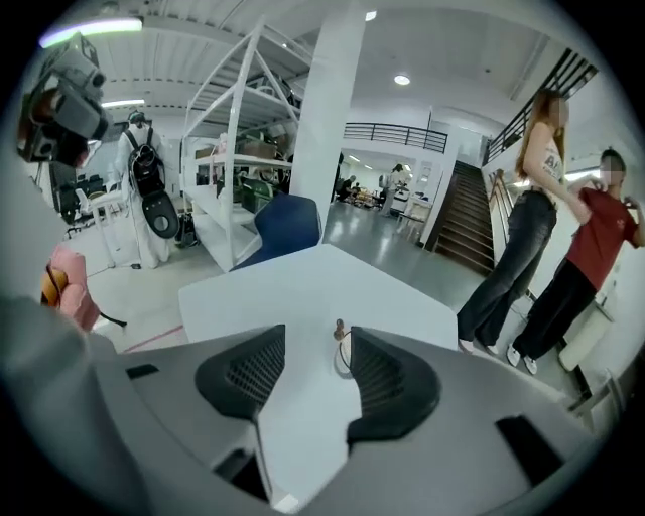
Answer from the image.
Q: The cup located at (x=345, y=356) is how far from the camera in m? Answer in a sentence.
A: The range from the camera to the cup located at (x=345, y=356) is 0.2 m.
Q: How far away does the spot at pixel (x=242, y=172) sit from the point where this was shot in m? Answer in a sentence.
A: The spot at pixel (x=242, y=172) appears at a camera distance of 1.4 m.
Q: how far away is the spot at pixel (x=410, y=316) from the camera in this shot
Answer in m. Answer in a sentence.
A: Looking through the camera, the spot at pixel (x=410, y=316) is about 0.4 m away.
